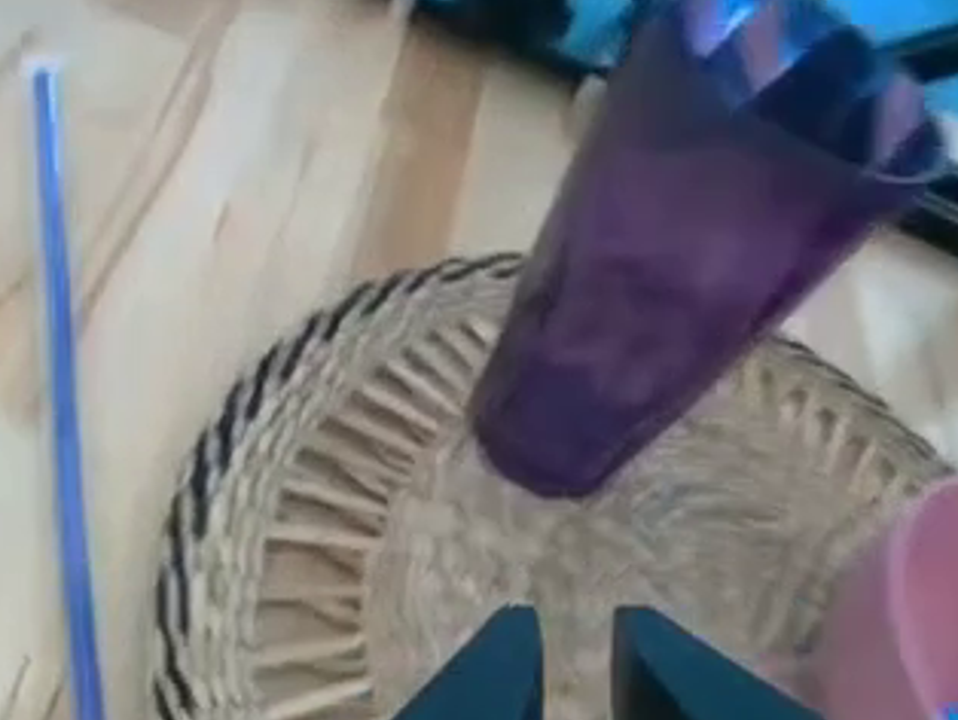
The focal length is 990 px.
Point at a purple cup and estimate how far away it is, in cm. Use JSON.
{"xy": [767, 144], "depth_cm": 23.9}
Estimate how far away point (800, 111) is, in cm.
28.8
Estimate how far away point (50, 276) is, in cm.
33.7
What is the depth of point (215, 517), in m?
0.302
